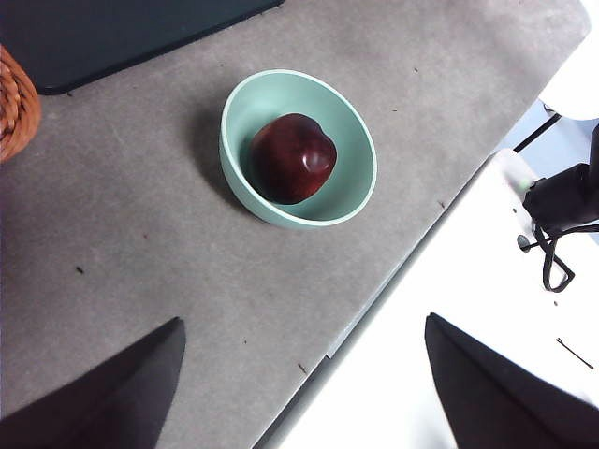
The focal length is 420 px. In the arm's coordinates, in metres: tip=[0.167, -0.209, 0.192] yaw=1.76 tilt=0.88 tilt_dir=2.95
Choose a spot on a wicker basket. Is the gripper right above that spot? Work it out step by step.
Wicker basket: pixel (20, 102)
Where the gripper would land: (194, 382)
Error right in the image ≈ -0.114 m
Error up in the image ≈ 0.123 m
Image right, in the arm's axes = (cos(yaw), sin(yaw)) = (cos(1.76), sin(1.76)) = (-0.188, 0.982)
Image up, in the arm's axes = (-sin(yaw), cos(yaw)) = (-0.982, -0.188)
Move = error right × image right + error up × image up = -0.114 × (-0.188, 0.982) + 0.123 × (-0.982, -0.188) = (-0.099, -0.135) m
Target = tip + move = (0.167, -0.209) + (-0.099, -0.135) = (0.068, -0.344) m
Length of the move = √((-0.099)² + (-0.135)²) = 0.167 m
Lined up (within 0.02 m)? 0.167 ≥ 0.02, so no
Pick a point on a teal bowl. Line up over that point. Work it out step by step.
Teal bowl: pixel (271, 94)
Where the gripper would land: (194, 382)
Error right in the image ≈ 0.027 m
Error up in the image ≈ 0.203 m
Image right, in the arm's axes = (cos(yaw), sin(yaw)) = (cos(1.76), sin(1.76)) = (-0.188, 0.982)
Image up, in the arm's axes = (-sin(yaw), cos(yaw)) = (-0.982, -0.188)
Move = error right × image right + error up × image up = 0.027 × (-0.188, 0.982) + 0.203 × (-0.982, -0.188) = (-0.204, -0.012) m
Target = tip + move = (0.167, -0.209) + (-0.204, -0.012) = (-0.037, -0.221) m
Length of the move = √((-0.204)² + (-0.012)²) = 0.204 m
Lined up before the move (within 0.02 m)? 0.204 ≥ 0.02, so no
